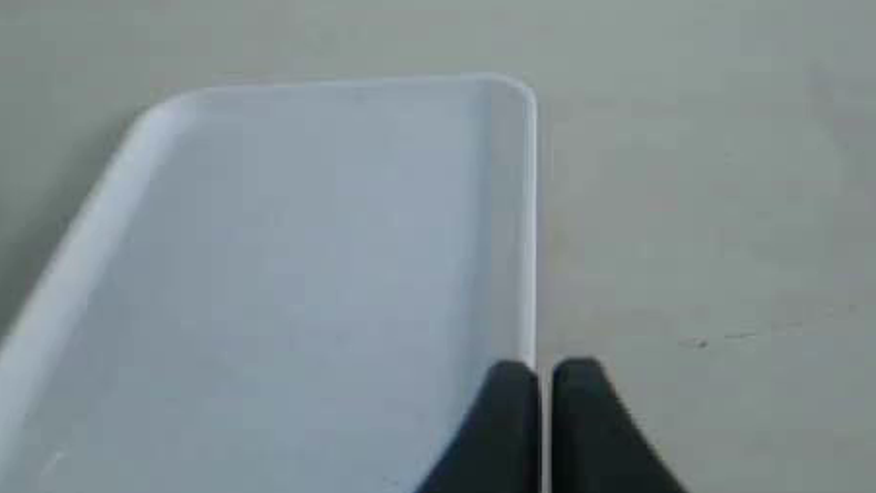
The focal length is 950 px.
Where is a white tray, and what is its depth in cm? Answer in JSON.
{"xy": [263, 328], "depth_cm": 38.7}
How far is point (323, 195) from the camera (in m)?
0.46
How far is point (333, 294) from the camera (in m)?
0.40
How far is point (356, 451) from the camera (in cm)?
33.7
